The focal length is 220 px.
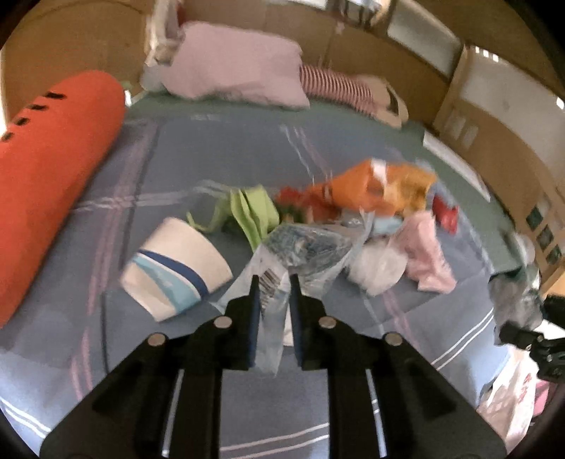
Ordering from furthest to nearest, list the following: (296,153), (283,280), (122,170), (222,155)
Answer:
(296,153)
(222,155)
(122,170)
(283,280)

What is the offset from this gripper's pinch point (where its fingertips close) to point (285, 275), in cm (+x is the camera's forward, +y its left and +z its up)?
(0.1, -0.7, 0.6)

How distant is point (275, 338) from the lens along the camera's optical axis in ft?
0.412

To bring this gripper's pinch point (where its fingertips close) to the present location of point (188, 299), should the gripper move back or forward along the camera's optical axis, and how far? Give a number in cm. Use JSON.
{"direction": "forward", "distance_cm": 3.8}

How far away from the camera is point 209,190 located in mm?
294

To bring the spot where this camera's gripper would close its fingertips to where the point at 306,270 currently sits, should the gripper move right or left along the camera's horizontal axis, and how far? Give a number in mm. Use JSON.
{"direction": "right", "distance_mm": 21}

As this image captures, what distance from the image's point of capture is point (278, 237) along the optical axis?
0.466 feet

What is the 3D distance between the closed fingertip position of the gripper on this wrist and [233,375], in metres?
0.101

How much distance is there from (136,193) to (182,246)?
0.150m

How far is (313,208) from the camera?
0.280m

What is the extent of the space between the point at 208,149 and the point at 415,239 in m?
0.368

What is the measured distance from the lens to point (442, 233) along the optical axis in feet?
1.185

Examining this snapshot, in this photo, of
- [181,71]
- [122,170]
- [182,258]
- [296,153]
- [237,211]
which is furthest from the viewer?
[181,71]

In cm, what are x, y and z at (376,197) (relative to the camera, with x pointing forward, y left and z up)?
(22.3, -11.5, 3.4)

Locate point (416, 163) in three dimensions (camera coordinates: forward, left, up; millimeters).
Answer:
(578, -470, 211)

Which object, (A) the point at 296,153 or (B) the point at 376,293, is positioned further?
(A) the point at 296,153

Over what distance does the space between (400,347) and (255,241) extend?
0.167 m

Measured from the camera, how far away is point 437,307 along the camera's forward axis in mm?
238

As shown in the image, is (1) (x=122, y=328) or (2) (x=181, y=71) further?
(2) (x=181, y=71)

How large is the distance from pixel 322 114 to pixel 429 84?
126.1cm

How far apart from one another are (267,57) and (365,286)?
78.0 centimetres

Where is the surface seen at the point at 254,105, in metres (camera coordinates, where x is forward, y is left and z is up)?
(0.584, 0.059, 0.372)

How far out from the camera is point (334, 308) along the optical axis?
8.55 inches

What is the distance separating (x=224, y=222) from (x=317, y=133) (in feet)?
1.294

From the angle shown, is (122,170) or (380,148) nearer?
(122,170)

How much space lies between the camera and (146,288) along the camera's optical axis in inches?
5.94

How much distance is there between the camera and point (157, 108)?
475 mm
